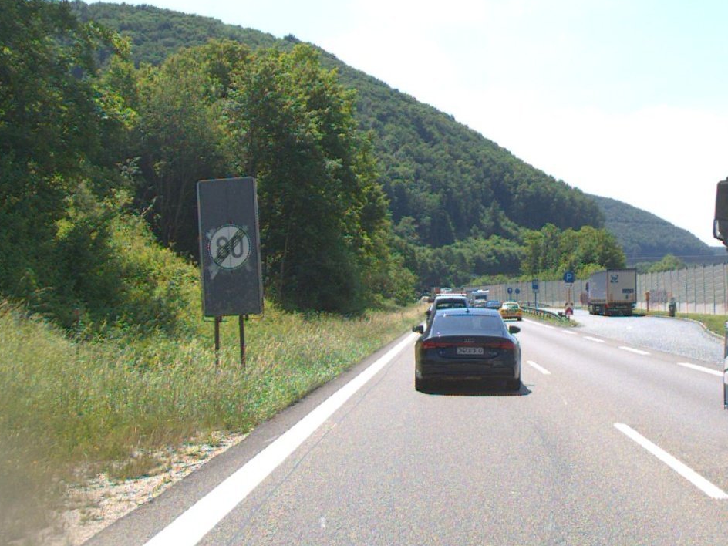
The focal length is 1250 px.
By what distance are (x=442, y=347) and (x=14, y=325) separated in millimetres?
6828

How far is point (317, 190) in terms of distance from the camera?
66.7 m

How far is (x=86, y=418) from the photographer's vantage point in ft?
52.2

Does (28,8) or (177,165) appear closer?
(28,8)

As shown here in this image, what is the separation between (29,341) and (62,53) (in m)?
17.3

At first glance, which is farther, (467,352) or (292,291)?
(292,291)

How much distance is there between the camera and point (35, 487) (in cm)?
1028

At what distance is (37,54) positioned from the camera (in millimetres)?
30350

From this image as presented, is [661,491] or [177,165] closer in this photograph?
[661,491]

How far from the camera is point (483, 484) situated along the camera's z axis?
10431 millimetres

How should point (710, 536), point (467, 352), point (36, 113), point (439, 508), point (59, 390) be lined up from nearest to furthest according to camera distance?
point (710, 536)
point (439, 508)
point (59, 390)
point (467, 352)
point (36, 113)

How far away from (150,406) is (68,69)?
1544cm

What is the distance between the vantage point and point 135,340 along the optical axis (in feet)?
87.9

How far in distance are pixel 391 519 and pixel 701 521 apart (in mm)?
2189

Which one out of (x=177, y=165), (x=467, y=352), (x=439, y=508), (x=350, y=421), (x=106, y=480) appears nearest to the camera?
(x=439, y=508)

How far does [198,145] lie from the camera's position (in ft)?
221

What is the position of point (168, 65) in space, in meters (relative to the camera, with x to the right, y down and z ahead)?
(-11.32, -11.52, 73.92)

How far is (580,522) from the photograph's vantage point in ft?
28.4

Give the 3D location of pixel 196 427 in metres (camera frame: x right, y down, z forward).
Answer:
(-2.02, 1.78, 15.20)

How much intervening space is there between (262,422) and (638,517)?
25.3 feet

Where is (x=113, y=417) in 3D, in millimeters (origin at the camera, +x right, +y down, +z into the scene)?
(-3171, 1763, 16112)

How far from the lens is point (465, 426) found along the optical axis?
1526 centimetres

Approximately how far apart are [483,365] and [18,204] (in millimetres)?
11185
